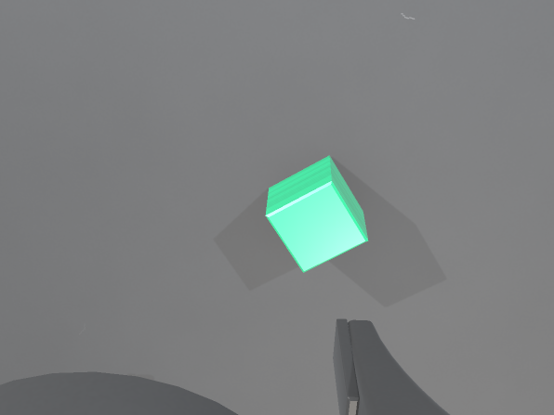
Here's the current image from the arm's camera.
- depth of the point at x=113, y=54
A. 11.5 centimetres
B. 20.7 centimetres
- B.
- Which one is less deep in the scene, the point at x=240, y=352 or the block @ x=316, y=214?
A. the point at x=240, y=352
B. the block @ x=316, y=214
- B.
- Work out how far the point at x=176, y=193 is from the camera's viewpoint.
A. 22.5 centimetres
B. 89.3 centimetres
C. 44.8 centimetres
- A.
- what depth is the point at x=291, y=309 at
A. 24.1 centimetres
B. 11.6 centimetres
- A.
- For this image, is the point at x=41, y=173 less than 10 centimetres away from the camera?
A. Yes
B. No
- B.
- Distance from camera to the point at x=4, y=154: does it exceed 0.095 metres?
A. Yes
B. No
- A.
